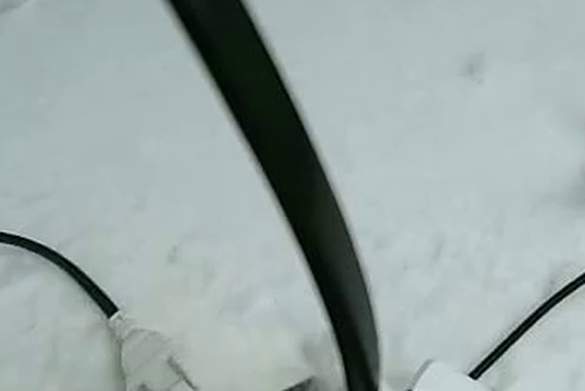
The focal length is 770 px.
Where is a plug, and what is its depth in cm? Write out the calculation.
Location: (156, 376)
Endpoints: (125, 378), (173, 349)
Span in the image = √((173 − 125)² + (378 − 349)²) = 56 px
True span ≈ 1.9 cm
Distance from the camera = focal length × true span ÷ span in the image = 770 × 1.9 ÷ 56 = 26.1 cm
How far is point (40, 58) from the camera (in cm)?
41.1
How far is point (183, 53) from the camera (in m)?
0.396
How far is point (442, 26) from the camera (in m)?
0.382
